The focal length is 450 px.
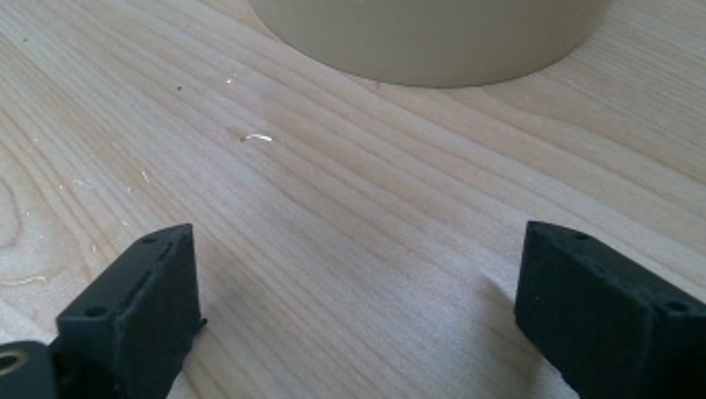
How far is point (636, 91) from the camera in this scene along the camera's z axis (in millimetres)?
147

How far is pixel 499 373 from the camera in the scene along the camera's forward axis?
9.9cm

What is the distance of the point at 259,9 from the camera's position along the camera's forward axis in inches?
6.07

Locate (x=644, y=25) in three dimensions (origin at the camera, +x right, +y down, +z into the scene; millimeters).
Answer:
(100, -59, 164)

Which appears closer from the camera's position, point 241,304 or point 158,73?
point 241,304

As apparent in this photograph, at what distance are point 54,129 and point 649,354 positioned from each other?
148 mm

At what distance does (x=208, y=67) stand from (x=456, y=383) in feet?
0.384

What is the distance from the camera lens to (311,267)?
10.9 centimetres

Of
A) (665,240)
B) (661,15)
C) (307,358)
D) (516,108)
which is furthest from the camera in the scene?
(661,15)

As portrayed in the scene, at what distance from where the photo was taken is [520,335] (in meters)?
0.104

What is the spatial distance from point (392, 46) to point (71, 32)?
0.362 ft

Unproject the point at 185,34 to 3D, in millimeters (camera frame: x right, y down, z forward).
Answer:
(-57, -56, 151)

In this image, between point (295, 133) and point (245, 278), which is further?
point (295, 133)

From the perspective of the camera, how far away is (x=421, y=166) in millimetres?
127

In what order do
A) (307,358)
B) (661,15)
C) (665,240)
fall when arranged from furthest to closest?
1. (661,15)
2. (665,240)
3. (307,358)

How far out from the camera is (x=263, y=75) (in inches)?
5.61

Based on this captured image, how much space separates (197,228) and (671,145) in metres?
0.135

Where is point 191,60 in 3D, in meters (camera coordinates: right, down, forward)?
(-0.053, -0.045, 0.144)

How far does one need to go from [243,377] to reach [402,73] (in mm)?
97

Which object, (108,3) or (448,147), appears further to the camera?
(108,3)

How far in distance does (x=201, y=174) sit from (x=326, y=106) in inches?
1.67

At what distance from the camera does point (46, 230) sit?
109 mm

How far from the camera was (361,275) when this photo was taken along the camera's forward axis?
0.109m
